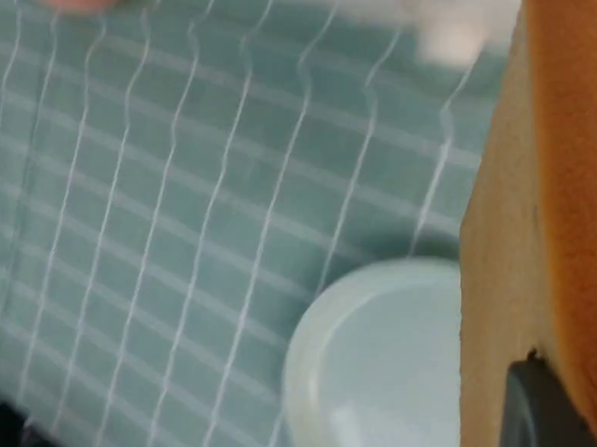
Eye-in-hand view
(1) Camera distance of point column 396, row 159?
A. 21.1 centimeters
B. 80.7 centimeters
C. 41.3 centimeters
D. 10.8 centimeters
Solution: C.
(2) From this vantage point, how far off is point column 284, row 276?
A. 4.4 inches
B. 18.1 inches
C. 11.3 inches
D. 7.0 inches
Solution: B.
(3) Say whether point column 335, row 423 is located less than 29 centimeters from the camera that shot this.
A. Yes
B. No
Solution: B.
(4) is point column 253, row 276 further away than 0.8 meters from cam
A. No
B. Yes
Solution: A.
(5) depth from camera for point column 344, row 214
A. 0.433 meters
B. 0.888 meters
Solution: A.
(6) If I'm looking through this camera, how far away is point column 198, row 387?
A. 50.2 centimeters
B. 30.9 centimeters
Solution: A.
